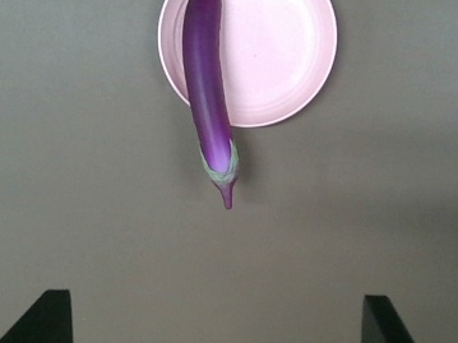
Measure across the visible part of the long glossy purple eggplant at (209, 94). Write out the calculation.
Physical size: about 3.8 cm
Edges: (188, 96), (223, 93)
Size in the image = sqrt((223 - 188)^2 + (96 - 93)^2) = 35 px
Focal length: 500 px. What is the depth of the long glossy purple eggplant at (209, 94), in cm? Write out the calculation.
Depth = focal length * physical size / size in the image = 500 * 3.8 / 35 = 54.3 cm
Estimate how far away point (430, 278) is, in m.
0.603
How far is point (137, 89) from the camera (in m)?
0.582
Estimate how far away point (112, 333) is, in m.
0.623
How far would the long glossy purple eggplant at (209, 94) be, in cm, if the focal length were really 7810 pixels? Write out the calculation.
Depth = focal length * physical size / size in the image = 7810 * 3.8 / 35 = 847.9 cm
